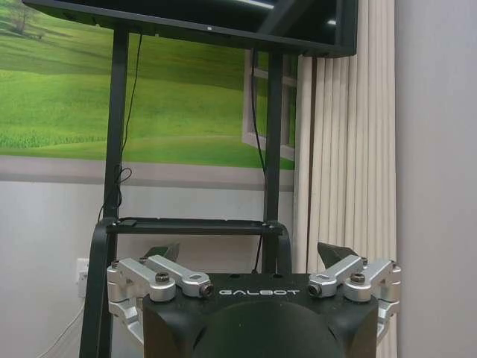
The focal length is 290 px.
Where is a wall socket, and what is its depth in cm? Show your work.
Location: (82, 262)
Edge pixels: (80, 297), (83, 258)
Size in the image = sqrt((83 - 80)**2 + (297 - 258)**2) = 39 px
Physical size ~ 12.9 cm
Depth = focal length * physical size / size in the image = 290 * 12.9 / 39 = 95.9 cm
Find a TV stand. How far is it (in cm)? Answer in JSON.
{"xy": [97, 332], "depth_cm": 71.9}
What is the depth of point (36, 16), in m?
0.977
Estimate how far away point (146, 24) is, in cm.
82.1
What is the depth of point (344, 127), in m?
1.018
